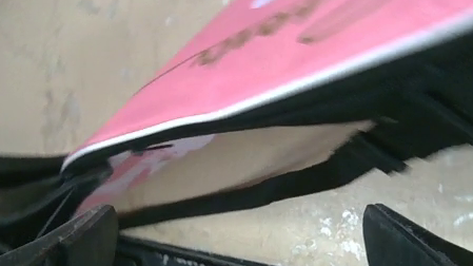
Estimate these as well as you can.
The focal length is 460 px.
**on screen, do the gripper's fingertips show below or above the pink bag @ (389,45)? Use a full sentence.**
In the photo, the gripper's fingertips are below the pink bag @ (389,45).

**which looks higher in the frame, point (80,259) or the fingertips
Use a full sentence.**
In the frame, the fingertips appear higher than point (80,259).

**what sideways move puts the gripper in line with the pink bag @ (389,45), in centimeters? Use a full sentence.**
With respect to the gripper tips, the lateral displacement of the pink bag @ (389,45) is 4.3 centimeters to the right.

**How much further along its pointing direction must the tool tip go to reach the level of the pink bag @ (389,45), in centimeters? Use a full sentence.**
Counting only the direction the gripper points, the pink bag @ (389,45) is ahead of the jaw tips by 2.7 centimeters.

